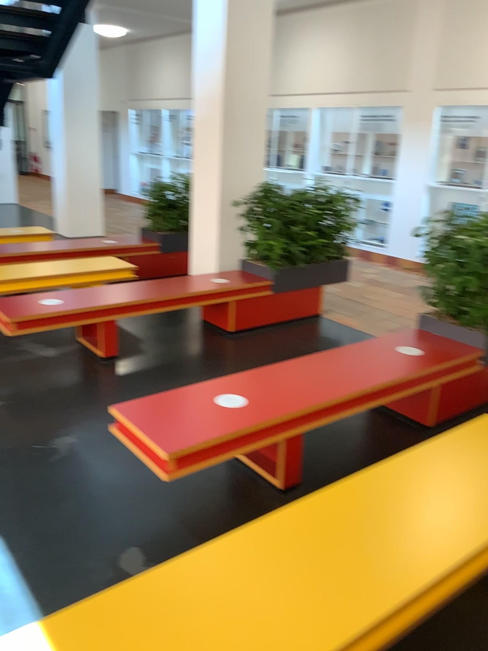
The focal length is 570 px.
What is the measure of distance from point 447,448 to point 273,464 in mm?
879

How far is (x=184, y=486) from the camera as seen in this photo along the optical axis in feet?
9.05

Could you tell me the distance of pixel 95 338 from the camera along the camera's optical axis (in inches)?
169

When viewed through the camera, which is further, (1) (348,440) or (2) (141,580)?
(1) (348,440)

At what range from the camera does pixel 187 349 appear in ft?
14.6

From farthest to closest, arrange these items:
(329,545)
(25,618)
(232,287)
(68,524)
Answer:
1. (232,287)
2. (68,524)
3. (25,618)
4. (329,545)

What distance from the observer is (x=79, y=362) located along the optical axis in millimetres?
4215

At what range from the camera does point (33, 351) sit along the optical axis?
4.39m

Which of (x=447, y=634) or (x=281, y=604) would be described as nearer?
(x=281, y=604)

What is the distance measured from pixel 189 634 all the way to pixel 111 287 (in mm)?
3484

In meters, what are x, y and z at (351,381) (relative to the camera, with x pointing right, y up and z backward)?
(0.56, -0.29, -2.98)

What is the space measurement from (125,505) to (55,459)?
0.56 m

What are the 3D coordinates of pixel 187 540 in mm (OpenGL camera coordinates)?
(-234, -882, -2369)

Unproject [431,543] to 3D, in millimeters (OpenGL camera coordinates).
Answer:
(580, -671, -1774)

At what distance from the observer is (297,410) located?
2650 millimetres

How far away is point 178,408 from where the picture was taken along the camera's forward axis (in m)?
2.61

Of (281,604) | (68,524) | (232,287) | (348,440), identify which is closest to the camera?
(281,604)

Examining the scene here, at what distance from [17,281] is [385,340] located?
306 cm

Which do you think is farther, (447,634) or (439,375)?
(439,375)

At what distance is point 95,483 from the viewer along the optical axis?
9.05 ft

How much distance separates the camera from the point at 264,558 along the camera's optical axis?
1.68 metres

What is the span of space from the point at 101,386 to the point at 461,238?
2472 millimetres

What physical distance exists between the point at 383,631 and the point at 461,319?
251 centimetres
